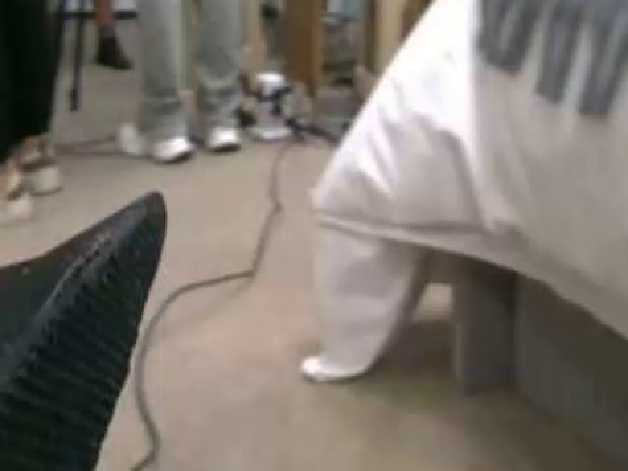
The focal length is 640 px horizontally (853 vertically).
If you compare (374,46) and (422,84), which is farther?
(374,46)

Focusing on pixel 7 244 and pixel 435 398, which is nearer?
pixel 435 398

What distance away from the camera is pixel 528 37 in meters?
0.72

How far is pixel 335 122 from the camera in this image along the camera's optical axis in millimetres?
2307

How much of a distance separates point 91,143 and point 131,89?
25.47 inches

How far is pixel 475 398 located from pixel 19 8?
126.2 cm

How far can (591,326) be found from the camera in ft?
2.74

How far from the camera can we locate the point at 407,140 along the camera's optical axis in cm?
87.2

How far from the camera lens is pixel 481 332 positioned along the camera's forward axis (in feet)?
3.23

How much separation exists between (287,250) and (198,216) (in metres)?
0.29

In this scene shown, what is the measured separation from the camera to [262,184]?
1839 millimetres

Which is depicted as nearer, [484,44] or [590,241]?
[590,241]

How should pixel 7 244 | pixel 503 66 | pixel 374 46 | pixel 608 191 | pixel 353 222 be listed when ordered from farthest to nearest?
1. pixel 374 46
2. pixel 7 244
3. pixel 353 222
4. pixel 503 66
5. pixel 608 191

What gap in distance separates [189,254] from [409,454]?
73.1 cm

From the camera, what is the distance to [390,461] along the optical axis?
0.89 m

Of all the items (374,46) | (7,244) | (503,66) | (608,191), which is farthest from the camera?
(374,46)

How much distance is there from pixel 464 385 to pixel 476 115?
14.07 inches

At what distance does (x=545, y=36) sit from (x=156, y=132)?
1.51 metres

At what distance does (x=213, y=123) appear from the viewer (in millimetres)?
2103

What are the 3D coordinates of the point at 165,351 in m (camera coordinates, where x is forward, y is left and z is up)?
(1.141, 0.246, -0.146)

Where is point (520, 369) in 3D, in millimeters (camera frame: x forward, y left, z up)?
(986, -324, -157)

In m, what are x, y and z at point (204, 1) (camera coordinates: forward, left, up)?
(2.004, 0.327, 0.535)

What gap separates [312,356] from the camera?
1.12 metres
